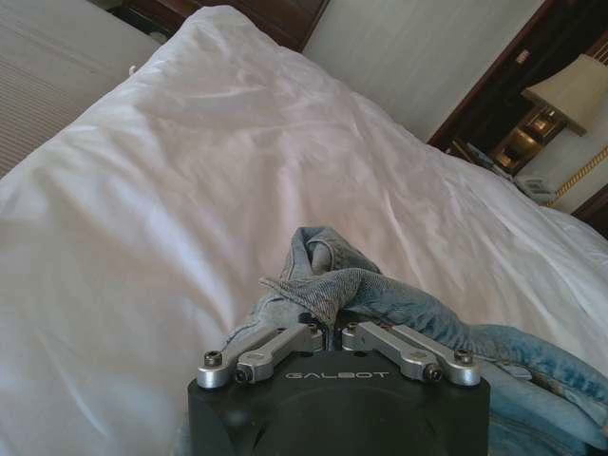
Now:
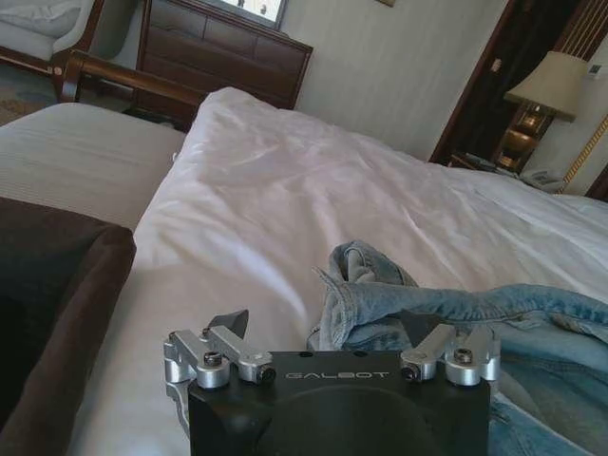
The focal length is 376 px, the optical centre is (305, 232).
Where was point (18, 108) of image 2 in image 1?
out of view
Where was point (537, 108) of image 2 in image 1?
[551, 113]
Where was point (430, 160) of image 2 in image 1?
[429, 141]
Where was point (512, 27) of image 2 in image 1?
[551, 18]
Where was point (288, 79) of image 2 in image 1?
[302, 17]
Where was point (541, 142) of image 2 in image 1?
[544, 150]
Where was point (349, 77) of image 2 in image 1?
[368, 32]
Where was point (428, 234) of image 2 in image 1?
[406, 229]
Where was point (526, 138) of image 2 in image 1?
[531, 141]
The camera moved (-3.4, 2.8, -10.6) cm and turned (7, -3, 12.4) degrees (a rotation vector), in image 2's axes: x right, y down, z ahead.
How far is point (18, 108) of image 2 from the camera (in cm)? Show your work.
Match in image 1: out of view, so can't triangulate
Estimated depth ≈ 218.3 cm
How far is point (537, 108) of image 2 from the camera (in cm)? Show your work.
Match in image 1: (551, 113)
Lens distortion: small
Corrected for the turn = (551, 113) rotated by (-7, 3, -12.4) degrees = (543, 107)
Disparity in x = 543 − 537 = 6 px, too small to triangulate
Estimated depth ≈ 236.0 cm
